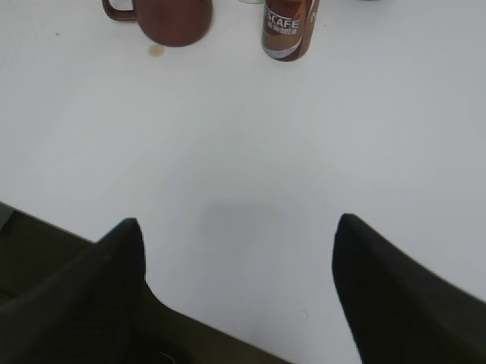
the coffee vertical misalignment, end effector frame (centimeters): 4.4 up
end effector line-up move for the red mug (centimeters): 6.8 left and 5.2 up
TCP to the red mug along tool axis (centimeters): 33.6
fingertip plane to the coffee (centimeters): 31.4
